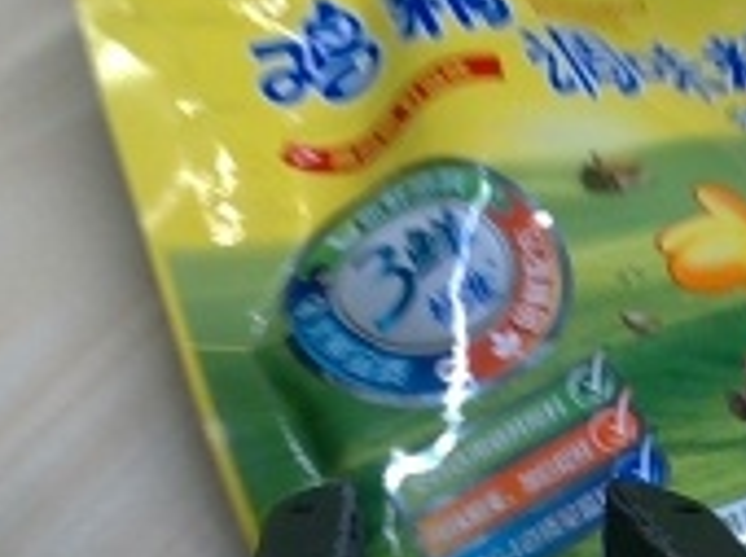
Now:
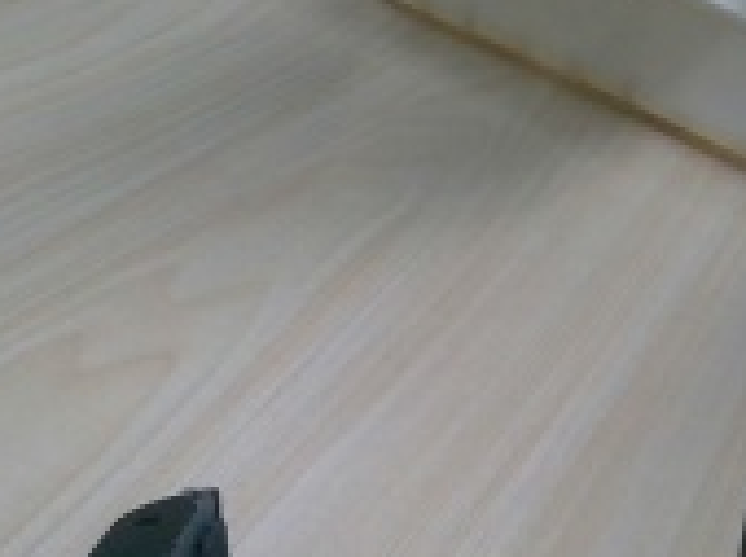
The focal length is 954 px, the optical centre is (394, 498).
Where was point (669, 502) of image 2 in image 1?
out of view
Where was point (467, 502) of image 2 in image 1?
hidden
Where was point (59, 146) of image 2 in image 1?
out of view
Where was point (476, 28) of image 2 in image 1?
out of view
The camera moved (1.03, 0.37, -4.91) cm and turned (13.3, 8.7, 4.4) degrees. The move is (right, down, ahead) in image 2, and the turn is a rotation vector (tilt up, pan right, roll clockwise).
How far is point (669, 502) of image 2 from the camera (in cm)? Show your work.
Match in image 1: out of view, so can't triangulate
Depth ≈ 23.8 cm
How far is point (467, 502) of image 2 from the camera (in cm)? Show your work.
Match in image 1: hidden, so can't triangulate
Depth ≈ 22.5 cm
